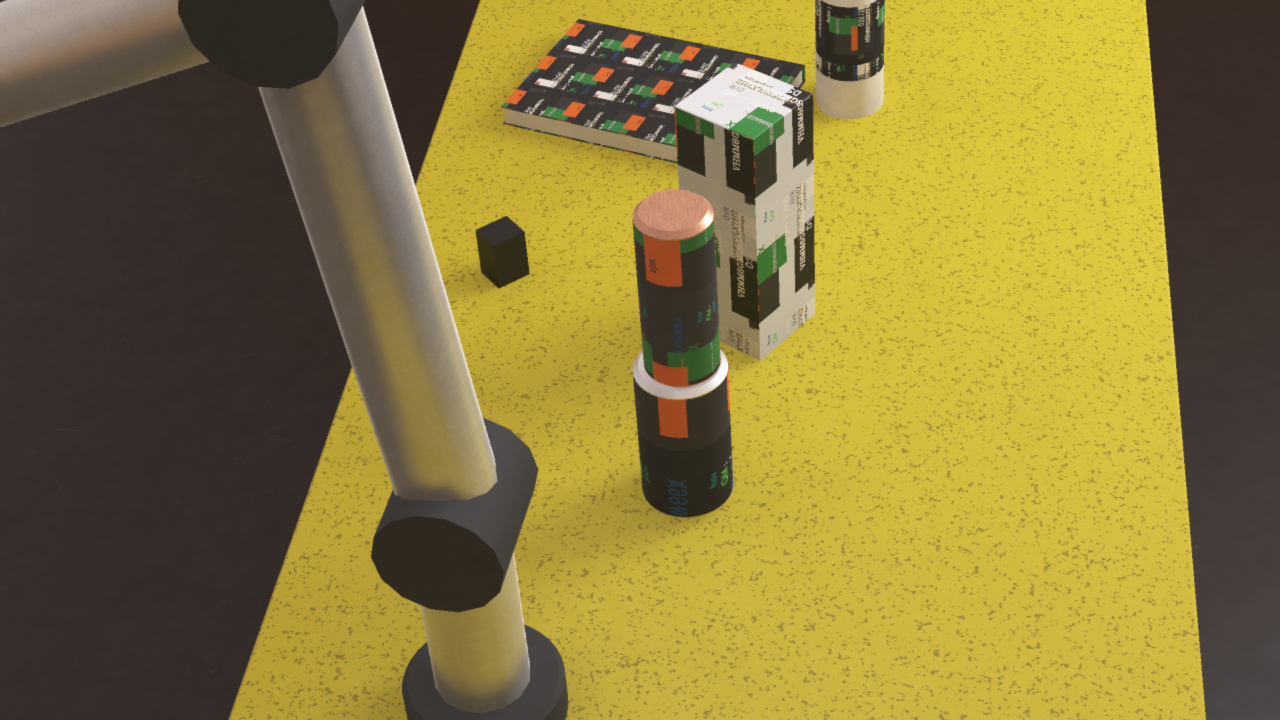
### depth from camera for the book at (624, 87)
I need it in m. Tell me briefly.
The depth is 1.93 metres.

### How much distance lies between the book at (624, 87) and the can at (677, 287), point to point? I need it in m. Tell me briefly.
Roughly 0.57 metres.

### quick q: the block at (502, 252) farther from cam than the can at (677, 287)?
Yep

